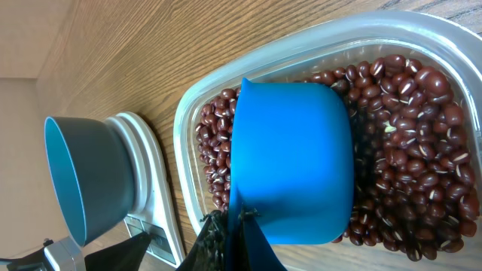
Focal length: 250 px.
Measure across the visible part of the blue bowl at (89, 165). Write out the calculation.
Physical size ≈ 13.7 cm
Edges: (77, 118), (106, 230)
Size in the image = √((106 - 77)² + (230 - 118)²) = 116 px
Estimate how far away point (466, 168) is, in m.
0.089
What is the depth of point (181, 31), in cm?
25.8
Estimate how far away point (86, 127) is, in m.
0.284
